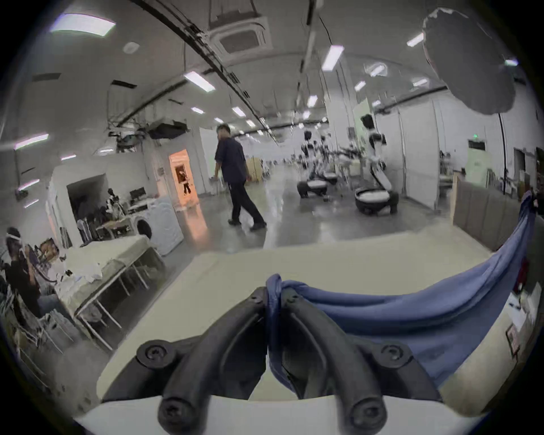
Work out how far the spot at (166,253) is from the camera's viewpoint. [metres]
2.12 m, roughly.

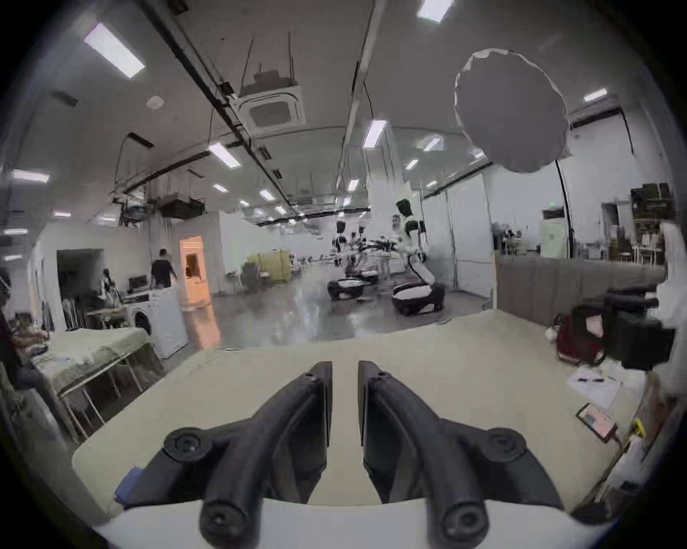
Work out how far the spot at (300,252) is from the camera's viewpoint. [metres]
7.66 m, roughly.

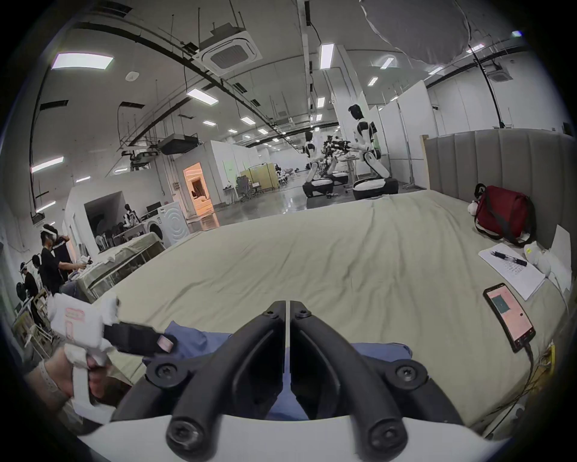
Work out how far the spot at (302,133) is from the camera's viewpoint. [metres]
7.05 m, roughly.

